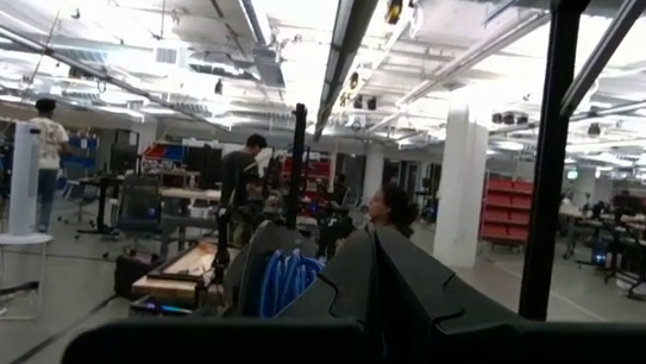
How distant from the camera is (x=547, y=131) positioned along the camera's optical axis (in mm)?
616

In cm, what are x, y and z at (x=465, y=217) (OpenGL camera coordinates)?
(187.3, -45.8, -498.6)

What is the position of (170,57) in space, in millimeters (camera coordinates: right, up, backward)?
(-1880, 1540, -4798)

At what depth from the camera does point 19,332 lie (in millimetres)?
2835

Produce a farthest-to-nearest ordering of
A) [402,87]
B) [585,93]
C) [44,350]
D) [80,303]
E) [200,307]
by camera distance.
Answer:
1. [402,87]
2. [80,303]
3. [44,350]
4. [200,307]
5. [585,93]

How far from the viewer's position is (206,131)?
5447mm

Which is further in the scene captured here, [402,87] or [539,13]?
[402,87]

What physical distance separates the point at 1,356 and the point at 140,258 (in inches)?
45.96

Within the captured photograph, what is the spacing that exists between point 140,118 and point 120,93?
411mm

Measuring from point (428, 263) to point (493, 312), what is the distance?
2.1 centimetres

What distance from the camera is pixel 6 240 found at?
2873mm

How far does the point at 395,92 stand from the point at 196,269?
148.25 inches

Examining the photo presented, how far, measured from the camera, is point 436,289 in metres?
0.068

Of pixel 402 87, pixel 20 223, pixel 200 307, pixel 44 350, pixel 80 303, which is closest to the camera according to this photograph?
pixel 200 307

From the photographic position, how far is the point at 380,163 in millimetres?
5441

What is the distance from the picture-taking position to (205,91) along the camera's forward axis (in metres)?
5.272

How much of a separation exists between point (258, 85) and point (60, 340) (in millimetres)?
3668

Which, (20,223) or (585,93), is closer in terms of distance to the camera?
(585,93)

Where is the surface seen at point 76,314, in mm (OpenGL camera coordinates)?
(-1995, -1075, -3180)

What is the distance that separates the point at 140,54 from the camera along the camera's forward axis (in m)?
4.794

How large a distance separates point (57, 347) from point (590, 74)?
3307 millimetres

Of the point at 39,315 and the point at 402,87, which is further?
the point at 402,87

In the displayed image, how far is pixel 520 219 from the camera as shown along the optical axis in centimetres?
550.6
